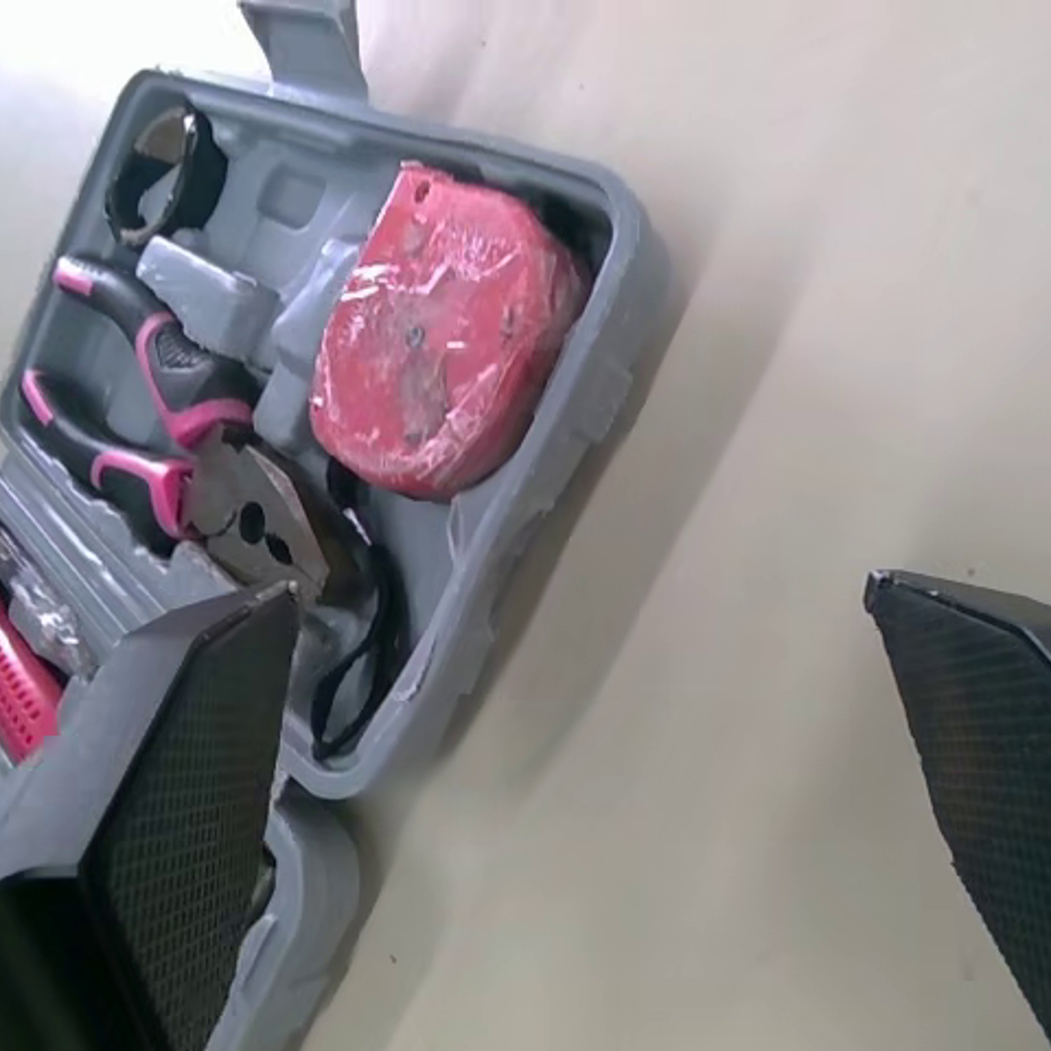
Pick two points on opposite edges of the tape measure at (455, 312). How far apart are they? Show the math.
Real span ~ 5.5 cm
Edges: (374, 485), (511, 196)
Span in pixels = sqrt((511 - 374)**2 + (485 - 196)**2) = 320 px
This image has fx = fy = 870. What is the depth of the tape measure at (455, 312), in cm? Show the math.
Depth = focal length * real span / span in pixels = 870 * 5.5 / 320 = 15.0 cm
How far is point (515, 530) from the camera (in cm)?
14.4
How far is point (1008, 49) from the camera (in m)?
0.127
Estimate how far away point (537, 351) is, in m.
0.138
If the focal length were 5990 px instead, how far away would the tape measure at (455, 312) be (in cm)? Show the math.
Depth = focal length * real span / span in pixels = 5990 * 5.5 / 320 = 103.0 cm
